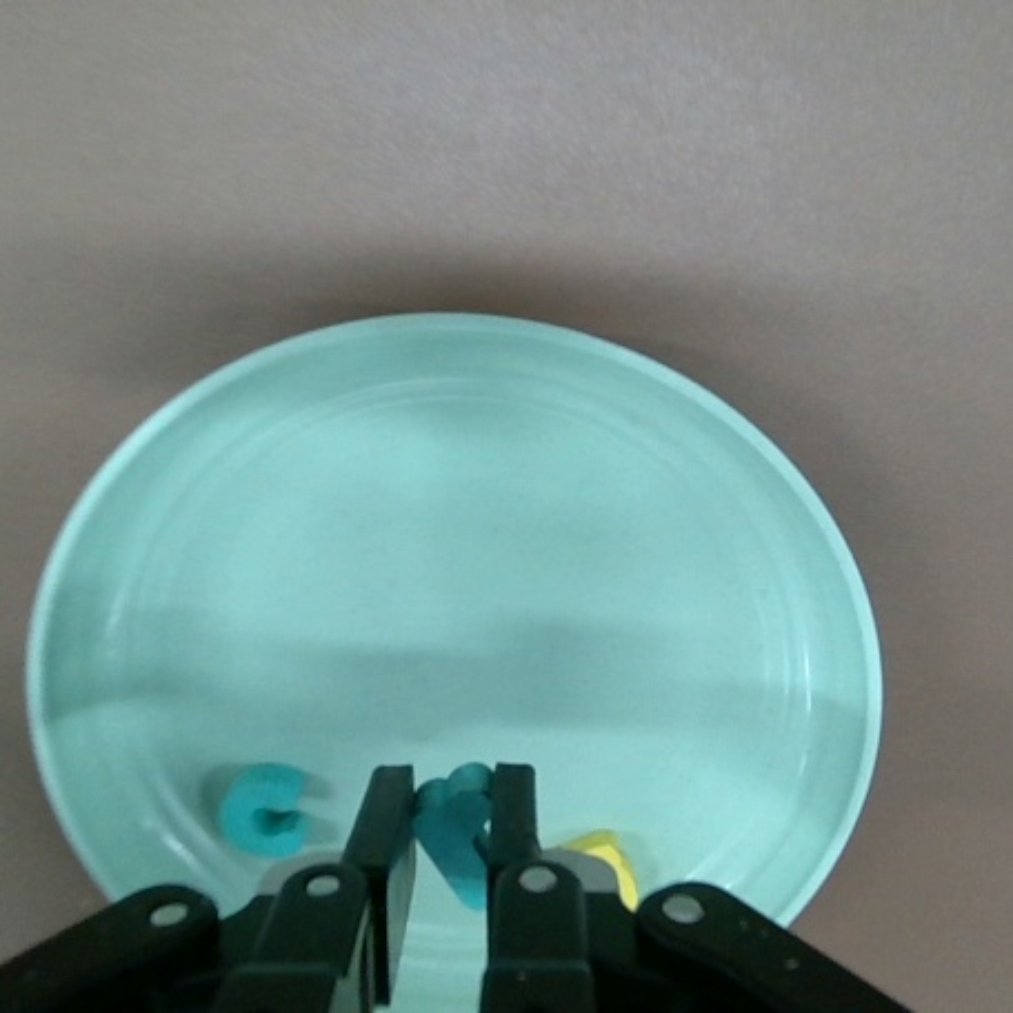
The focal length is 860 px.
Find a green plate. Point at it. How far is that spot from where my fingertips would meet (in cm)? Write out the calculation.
Where the fingertips would meet: at (450, 815), depth ≈ 16.4 cm
Green plate: at (436, 540), depth ≈ 21.2 cm
Forward = object depth − fingertip depth = 21.2 − 16.4 = 4.8 cm
Right of the fingertips ≈ -0.6 cm
Down from the fingertips ≈ -5.0 cm
Distance = √(forward² + right² + down²) = √(4.8² + (-0.6)² + (-5.0)²) = 7.0 cm
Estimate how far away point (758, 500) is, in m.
0.195
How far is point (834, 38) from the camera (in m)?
0.181
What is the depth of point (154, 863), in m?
0.224
